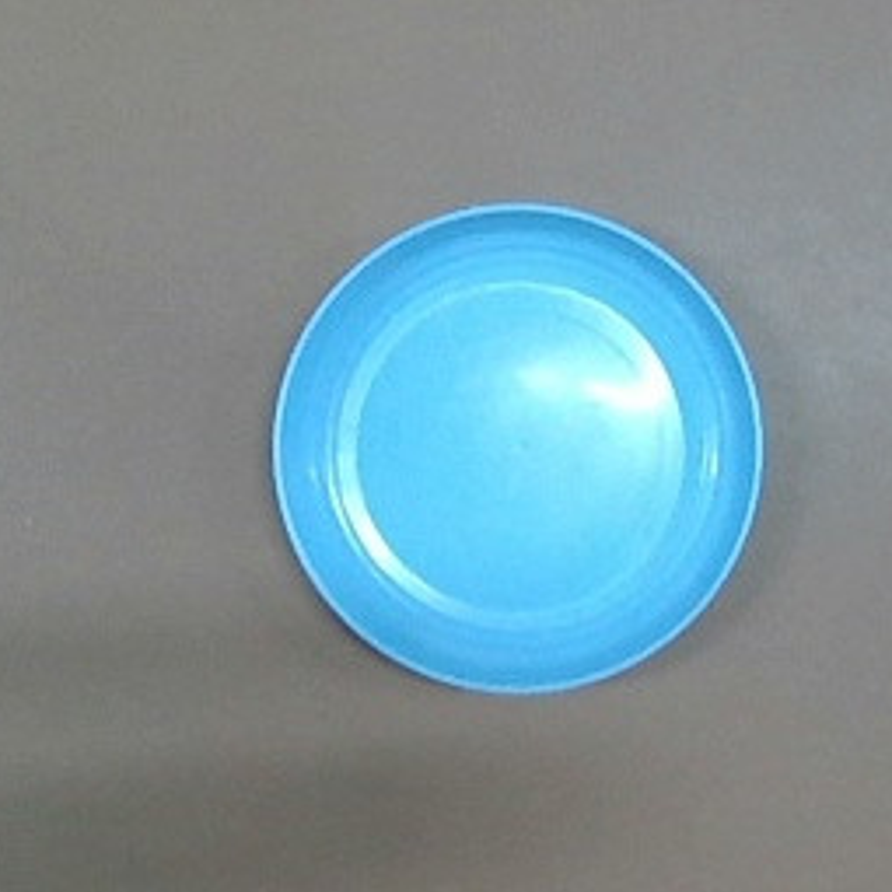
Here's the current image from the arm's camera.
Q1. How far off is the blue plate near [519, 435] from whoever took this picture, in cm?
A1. I'd estimate 57 centimetres.

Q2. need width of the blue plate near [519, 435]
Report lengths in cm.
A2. Best guess: 20 centimetres.

